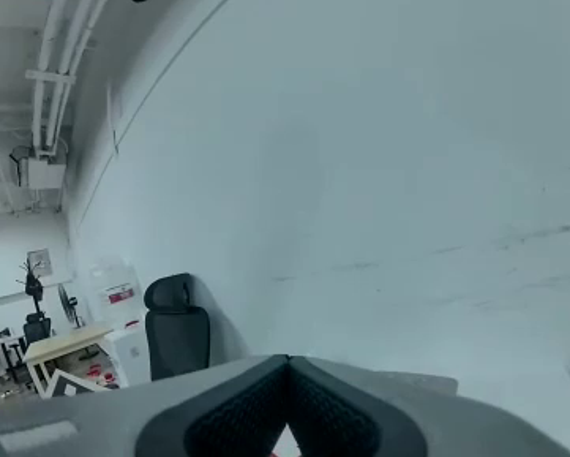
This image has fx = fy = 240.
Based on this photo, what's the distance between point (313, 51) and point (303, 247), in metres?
0.531 m
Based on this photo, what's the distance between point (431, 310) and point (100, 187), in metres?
2.461 m
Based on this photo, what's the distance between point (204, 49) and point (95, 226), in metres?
2.154 m
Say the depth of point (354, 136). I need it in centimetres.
52.9 cm
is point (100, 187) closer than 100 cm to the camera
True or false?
False
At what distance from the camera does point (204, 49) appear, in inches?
32.6 in
